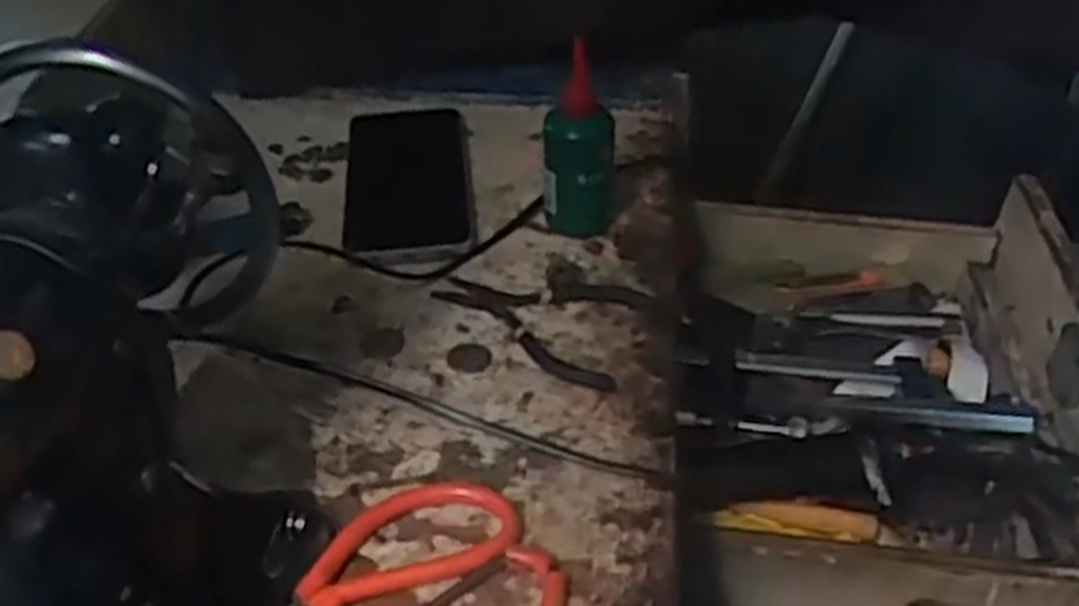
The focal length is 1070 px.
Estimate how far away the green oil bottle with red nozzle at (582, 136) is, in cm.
62.5
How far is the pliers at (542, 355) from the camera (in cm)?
59.3
